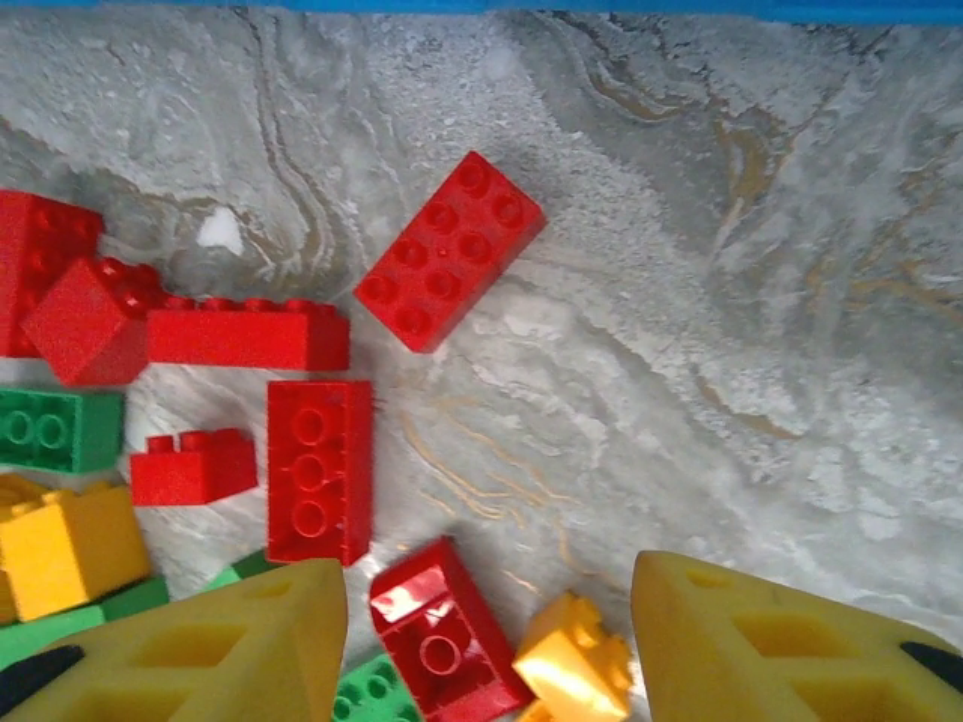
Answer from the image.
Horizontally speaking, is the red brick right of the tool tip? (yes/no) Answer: No
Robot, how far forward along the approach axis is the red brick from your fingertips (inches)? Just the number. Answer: 2.7
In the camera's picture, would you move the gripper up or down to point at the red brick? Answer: down
